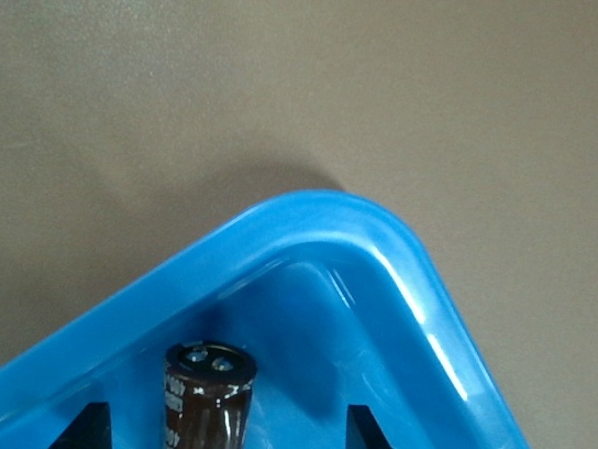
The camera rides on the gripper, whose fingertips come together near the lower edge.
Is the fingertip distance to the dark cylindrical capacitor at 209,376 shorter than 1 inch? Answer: No.
